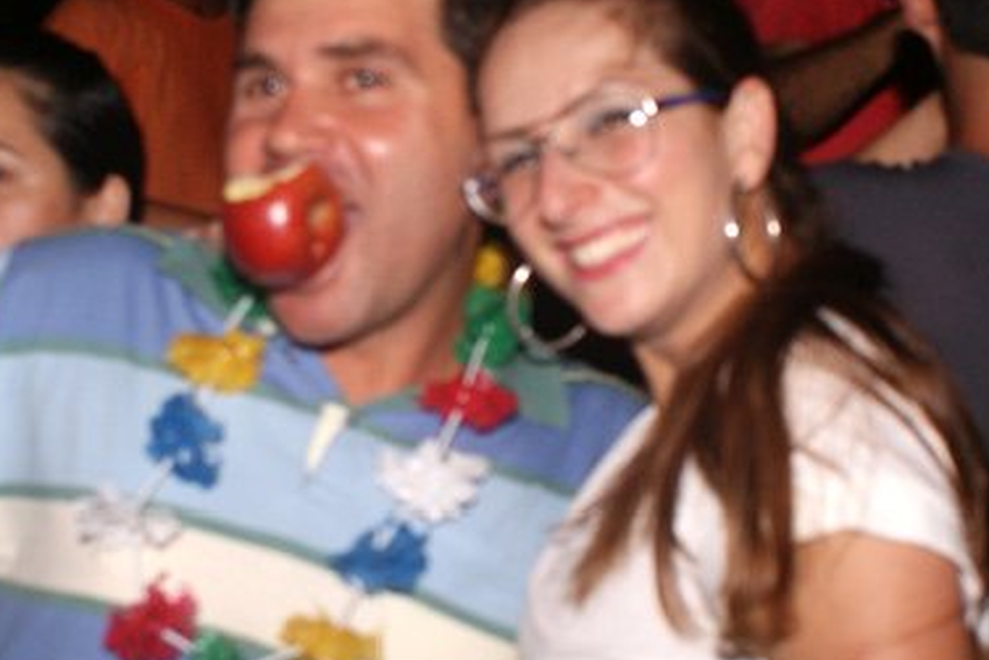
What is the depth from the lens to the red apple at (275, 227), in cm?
110.0
